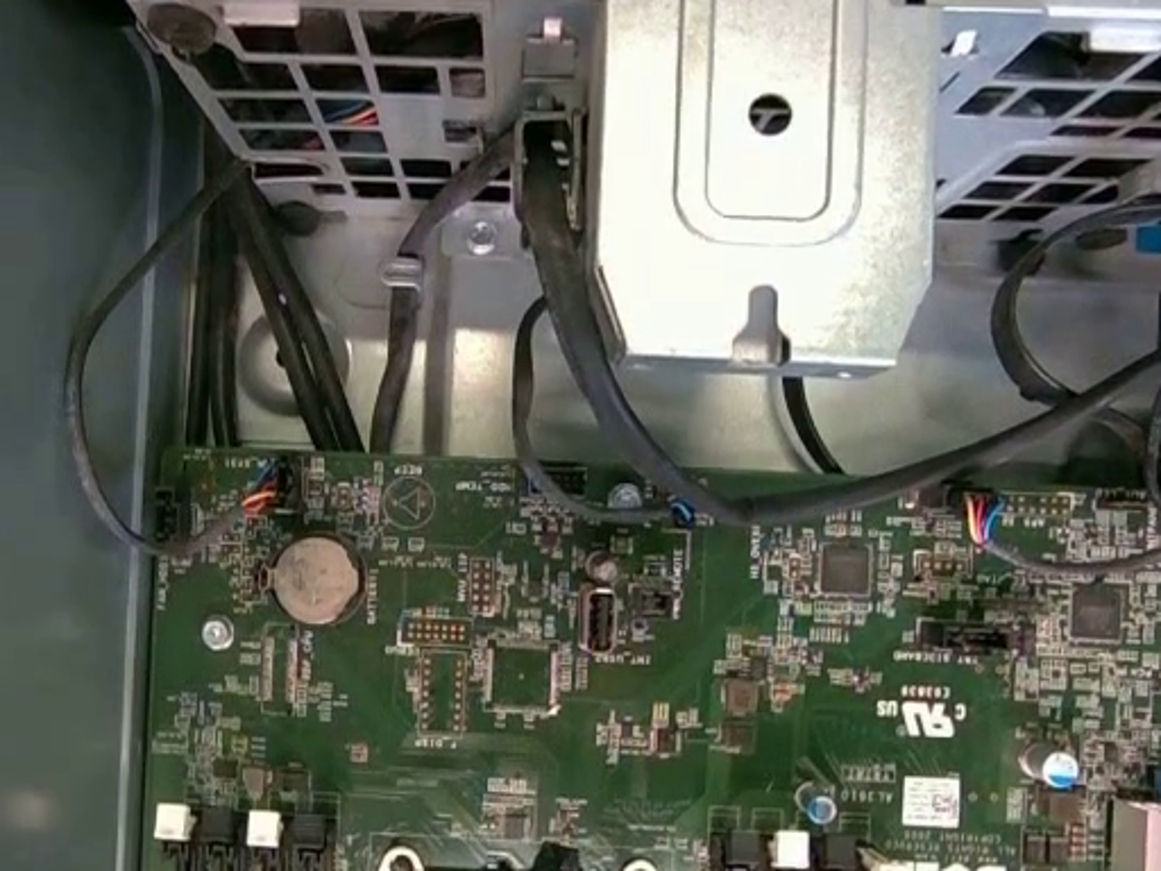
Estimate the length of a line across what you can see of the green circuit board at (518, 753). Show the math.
True size ≈ 23.7 cm
Edges: (147, 742), (1149, 773)
Size in pixels = √((1149 − 147)² + (773 − 742)²) = 1002 px
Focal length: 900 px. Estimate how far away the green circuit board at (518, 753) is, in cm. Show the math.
Distance = focal length × true size / size in pixels = 900 × 23.7 / 1002 = 21.3 cm
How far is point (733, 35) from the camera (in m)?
0.13
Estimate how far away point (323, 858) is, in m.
0.21
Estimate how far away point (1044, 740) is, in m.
0.21
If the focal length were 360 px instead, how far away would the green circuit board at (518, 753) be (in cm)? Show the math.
Distance = focal length × true size / size in pixels = 360 × 23.7 / 1002 = 8.5 cm
